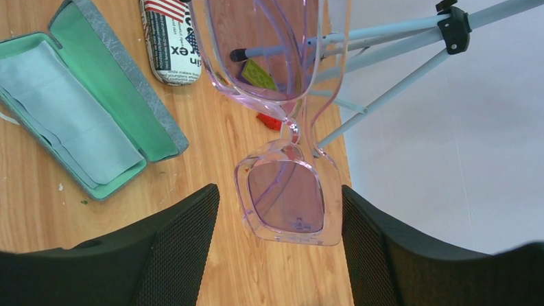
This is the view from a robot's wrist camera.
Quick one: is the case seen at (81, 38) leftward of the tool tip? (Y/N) Y
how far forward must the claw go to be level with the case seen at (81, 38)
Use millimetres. around 166 millimetres
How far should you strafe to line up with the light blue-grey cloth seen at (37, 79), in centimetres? left by 23.1 centimetres
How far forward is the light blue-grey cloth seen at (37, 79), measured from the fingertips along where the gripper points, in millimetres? around 149 millimetres
